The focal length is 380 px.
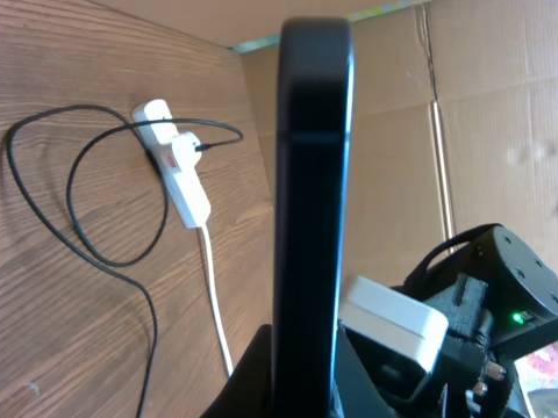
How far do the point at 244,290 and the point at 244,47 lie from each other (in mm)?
573

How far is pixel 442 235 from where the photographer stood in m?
0.943

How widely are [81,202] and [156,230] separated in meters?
0.132

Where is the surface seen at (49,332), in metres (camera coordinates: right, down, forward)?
(-0.226, 0.122, 0.372)

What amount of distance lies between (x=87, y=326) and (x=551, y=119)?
0.969 metres

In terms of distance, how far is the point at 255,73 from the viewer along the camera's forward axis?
96.0 cm

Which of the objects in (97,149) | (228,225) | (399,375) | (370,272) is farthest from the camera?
(370,272)

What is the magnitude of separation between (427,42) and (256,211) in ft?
1.815

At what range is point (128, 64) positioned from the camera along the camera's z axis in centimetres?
54.3

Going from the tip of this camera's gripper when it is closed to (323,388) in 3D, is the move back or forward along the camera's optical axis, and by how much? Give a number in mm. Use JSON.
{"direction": "back", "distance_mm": 36}

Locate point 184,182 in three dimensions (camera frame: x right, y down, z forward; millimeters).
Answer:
(-147, -40, 590)

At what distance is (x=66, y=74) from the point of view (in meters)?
0.436

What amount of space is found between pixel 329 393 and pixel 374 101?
0.926 meters

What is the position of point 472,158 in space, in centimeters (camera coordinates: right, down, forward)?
(45.8, -11.9, 88.4)

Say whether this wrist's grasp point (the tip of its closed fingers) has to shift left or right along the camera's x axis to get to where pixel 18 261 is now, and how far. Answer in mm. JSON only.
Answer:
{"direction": "left", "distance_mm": 245}

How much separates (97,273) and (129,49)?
0.327 meters

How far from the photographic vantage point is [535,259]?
22.9cm

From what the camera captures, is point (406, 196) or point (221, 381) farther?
point (406, 196)

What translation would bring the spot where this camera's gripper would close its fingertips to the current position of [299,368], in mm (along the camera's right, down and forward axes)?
(3, -9, -36)

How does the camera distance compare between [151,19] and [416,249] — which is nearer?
[151,19]

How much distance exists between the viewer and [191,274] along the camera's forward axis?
2.024ft

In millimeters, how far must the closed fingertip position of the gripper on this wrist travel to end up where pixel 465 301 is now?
153

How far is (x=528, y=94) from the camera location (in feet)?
2.697

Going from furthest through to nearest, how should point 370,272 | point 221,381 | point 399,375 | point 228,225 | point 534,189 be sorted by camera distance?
point 370,272
point 534,189
point 228,225
point 221,381
point 399,375

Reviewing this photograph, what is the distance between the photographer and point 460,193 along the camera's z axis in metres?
0.908

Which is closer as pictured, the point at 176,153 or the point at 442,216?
the point at 176,153

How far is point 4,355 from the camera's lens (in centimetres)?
33.0
